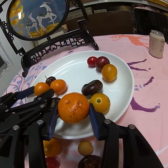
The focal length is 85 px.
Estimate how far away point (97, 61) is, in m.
0.20
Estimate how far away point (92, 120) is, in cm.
8.8
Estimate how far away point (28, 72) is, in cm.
40.8
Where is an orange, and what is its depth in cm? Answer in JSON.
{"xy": [73, 108], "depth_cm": 9.8}
